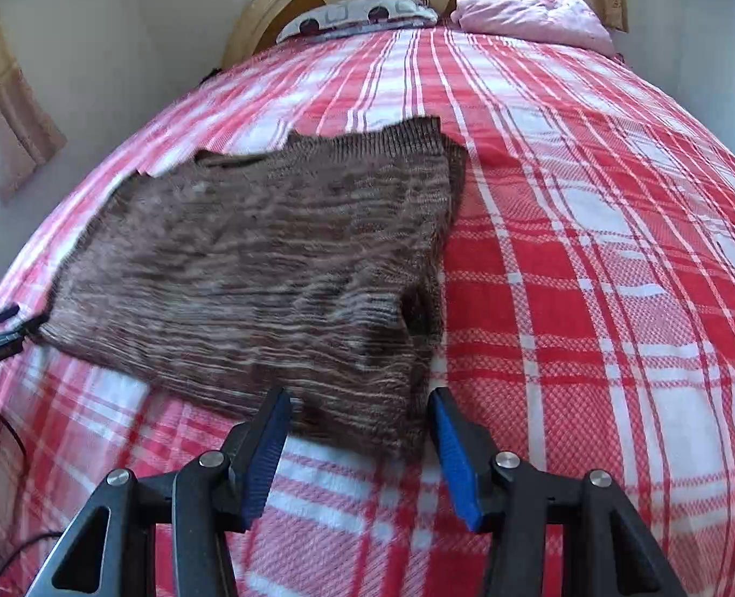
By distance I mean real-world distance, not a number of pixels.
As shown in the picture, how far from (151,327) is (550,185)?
1.043 feet

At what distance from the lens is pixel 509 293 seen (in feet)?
0.528

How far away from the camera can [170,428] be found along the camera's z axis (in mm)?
144

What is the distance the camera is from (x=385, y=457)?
121 mm

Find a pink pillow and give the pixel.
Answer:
(532,14)

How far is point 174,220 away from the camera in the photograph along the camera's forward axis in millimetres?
275

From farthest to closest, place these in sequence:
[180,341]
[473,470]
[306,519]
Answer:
[180,341] > [306,519] > [473,470]

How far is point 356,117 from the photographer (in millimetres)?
361

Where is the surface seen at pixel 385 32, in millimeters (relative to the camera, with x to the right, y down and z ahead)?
(75, -977, 923)

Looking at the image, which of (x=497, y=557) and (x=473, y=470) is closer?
(x=497, y=557)

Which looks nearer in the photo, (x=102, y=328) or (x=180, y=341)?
(x=180, y=341)

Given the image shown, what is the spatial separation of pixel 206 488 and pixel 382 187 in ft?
0.695

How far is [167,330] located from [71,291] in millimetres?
199

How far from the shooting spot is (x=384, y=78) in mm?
474

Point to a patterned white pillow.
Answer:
[354, 14]

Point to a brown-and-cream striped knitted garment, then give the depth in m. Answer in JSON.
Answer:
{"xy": [268, 273], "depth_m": 0.197}

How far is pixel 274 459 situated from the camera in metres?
0.090

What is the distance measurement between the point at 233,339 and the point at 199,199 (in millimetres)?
187

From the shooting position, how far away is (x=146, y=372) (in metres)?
0.173

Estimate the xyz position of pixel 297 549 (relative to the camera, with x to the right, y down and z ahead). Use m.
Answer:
(-0.026, 0.098, 0.100)
